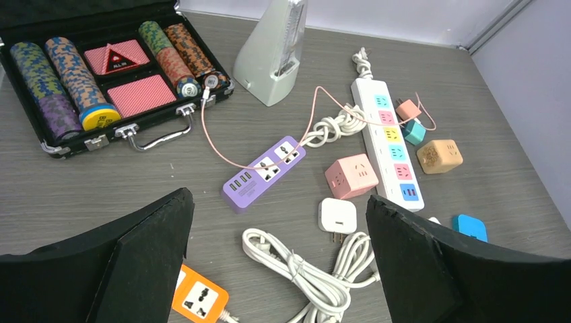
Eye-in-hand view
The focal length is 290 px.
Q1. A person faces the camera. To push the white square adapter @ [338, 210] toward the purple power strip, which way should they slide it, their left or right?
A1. right

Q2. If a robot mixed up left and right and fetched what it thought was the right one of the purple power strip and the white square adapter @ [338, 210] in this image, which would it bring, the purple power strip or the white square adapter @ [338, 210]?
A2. the purple power strip

